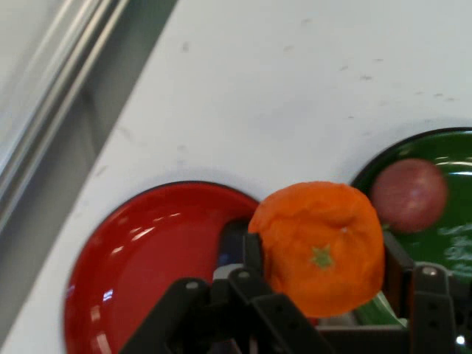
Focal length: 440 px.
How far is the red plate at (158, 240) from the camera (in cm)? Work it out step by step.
Real span ≈ 21.1 cm
Edge pixels: (65, 320), (234, 190)
Span in the image = √((234 - 65)² + (320 - 190)²) = 213 px
Distance from the camera = focal length · real span / span in the image = 440 · 21.1 / 213 = 43.6 cm
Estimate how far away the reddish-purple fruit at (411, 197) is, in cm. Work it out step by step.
Real span ≈ 5.9 cm
Edge pixels: (395, 163), (426, 228)
Span in the image = √((426 - 395)² + (228 - 163)²) = 72 px
Distance from the camera = focal length · real span / span in the image = 440 · 5.9 / 72 = 36.1 cm
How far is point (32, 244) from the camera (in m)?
0.753
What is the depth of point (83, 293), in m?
0.455
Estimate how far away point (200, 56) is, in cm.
54.0
